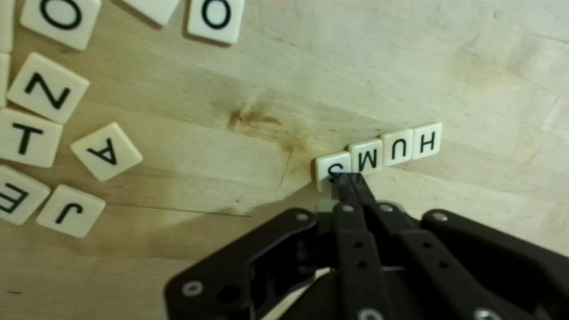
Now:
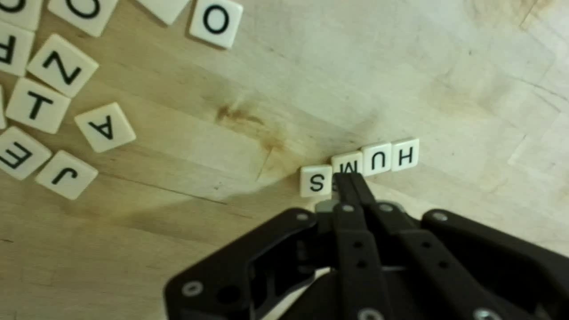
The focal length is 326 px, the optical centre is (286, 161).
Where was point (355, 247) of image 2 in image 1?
on the gripper
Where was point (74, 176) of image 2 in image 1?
[79, 211]
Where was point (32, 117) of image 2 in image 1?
[21, 152]
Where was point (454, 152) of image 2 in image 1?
[485, 126]
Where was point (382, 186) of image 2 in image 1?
[414, 172]
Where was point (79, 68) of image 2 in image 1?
[67, 89]
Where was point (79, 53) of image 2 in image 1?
[65, 71]
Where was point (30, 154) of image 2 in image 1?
[26, 193]
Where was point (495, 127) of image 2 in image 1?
[527, 93]
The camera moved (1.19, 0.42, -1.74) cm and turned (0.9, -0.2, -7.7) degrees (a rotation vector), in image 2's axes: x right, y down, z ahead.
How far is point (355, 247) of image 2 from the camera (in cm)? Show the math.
Same point in image 1: it moves with the camera, so can't triangulate
Depth ≈ 9.5 cm
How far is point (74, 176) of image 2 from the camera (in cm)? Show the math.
Same point in image 1: (79, 211)
Lens distortion: small
Without the rotation = (79, 211) rotated by (-0.9, 0.2, 7.7) degrees = (75, 188)
Disparity in y = 188 - 176 = 12 px
Pixels from centre = 188 - 161 = 27 px
Depth = (focal length × move down - pixels from centre × move ahead) / disparity = (326 × 0.42 - 27 × (-1.74)) / 12 = (136.92 - (-46.98)) / 12 = 183.9 / 12 = 15.3 cm
